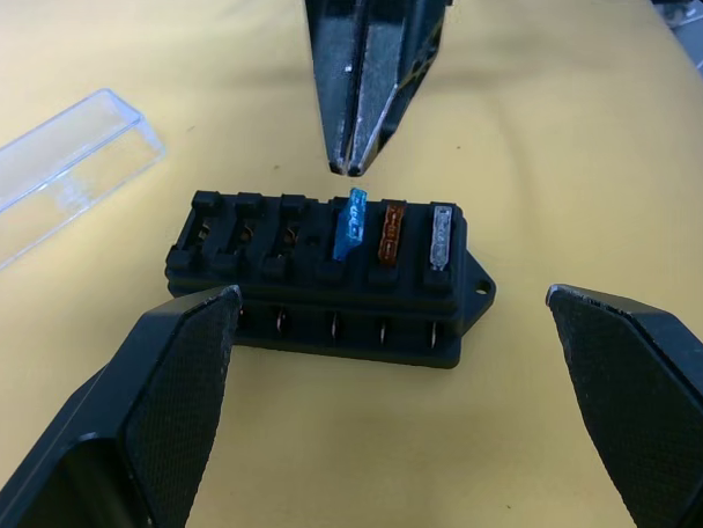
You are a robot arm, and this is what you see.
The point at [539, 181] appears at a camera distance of 166 mm.
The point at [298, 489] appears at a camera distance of 120 mm.
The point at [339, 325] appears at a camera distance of 133 mm.
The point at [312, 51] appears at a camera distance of 98 mm.
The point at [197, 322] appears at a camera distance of 78 mm.
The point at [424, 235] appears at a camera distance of 130 mm.
